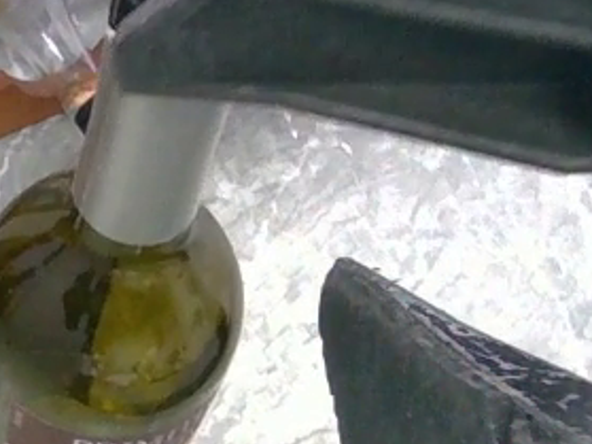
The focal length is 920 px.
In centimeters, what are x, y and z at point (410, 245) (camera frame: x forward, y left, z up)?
(53.4, -5.9, -1.2)

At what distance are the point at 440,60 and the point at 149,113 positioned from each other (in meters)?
0.054

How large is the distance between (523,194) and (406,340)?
1.596ft

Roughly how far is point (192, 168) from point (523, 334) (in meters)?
0.365

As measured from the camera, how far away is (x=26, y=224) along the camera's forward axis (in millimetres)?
213

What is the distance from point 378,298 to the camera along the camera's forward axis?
12.8 centimetres

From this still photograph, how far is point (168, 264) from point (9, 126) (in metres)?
0.309

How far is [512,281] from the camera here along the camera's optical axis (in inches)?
21.30

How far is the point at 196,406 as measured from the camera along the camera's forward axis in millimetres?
234

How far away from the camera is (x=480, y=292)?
0.530 metres

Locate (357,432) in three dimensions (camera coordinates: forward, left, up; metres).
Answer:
(0.135, -0.008, -0.029)

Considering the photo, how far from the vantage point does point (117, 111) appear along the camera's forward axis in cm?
17.5

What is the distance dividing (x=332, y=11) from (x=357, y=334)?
0.164 feet

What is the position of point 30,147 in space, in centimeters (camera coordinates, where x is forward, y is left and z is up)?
(49.2, 14.7, 4.1)

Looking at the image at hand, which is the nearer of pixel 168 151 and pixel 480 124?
pixel 480 124

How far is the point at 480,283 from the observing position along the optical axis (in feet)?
1.747

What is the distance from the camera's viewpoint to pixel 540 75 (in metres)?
0.155

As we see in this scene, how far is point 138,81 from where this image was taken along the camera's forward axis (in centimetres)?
15.7
